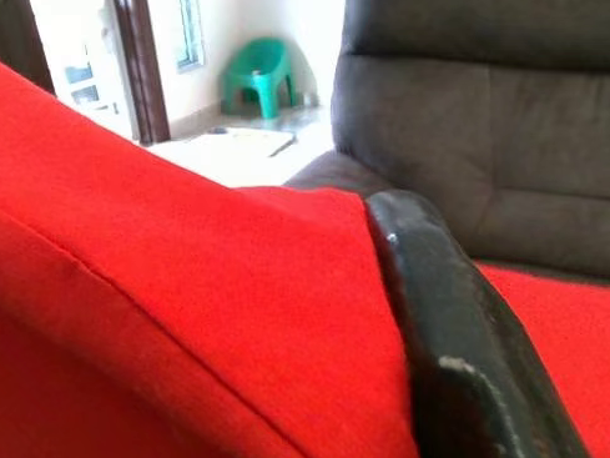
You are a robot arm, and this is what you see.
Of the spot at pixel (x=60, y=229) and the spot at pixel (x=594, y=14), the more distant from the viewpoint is the spot at pixel (x=594, y=14).
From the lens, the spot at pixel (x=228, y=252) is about 6.5 cm away.
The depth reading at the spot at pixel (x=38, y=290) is 6.1 cm.
